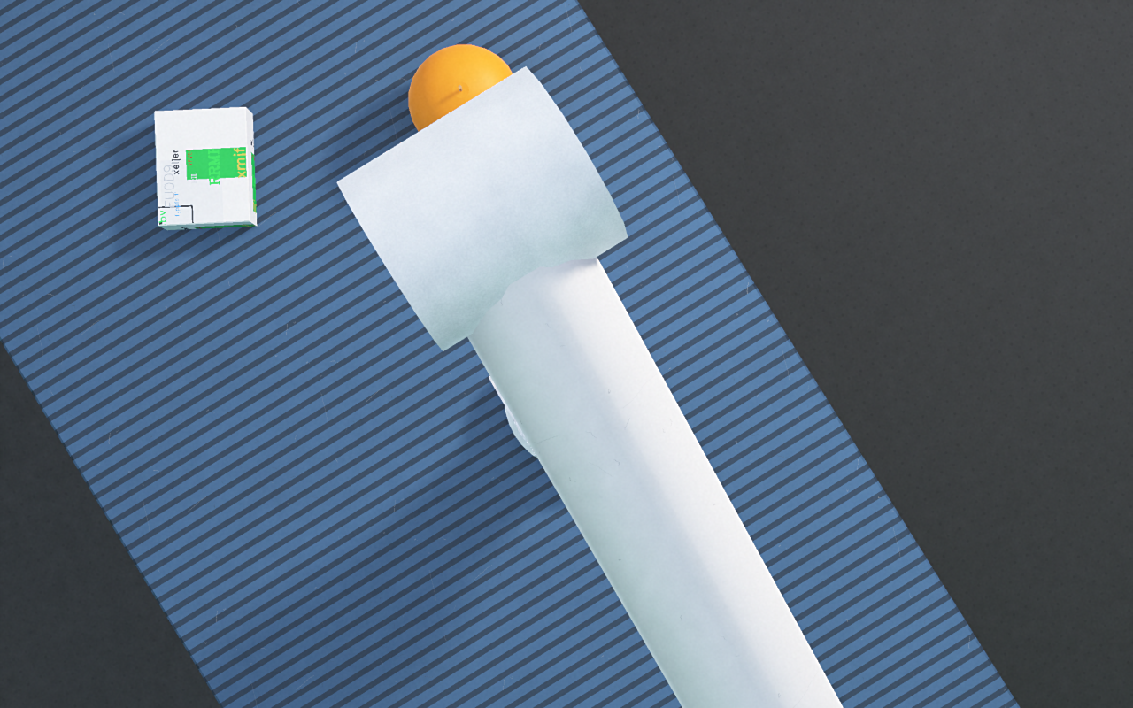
Q1. Pixel (510,408) and the box at pixel (205,168): distance?
[a] 0.62 m
[b] 1.32 m
A1. [a] 0.62 m

Q2. From where this photo was taken, how far away is the box at pixel (205,168)?
[a] 0.70 m
[b] 1.20 m
A2. [b] 1.20 m

Q3. What's the distance to pixel (481,637) from the camera position?
[a] 0.57 m
[b] 1.21 m
[c] 0.26 m
A3. [b] 1.21 m

Q4. please estimate depth for pixel (558,566)
[a] 1.22 m
[b] 0.57 m
A4. [a] 1.22 m

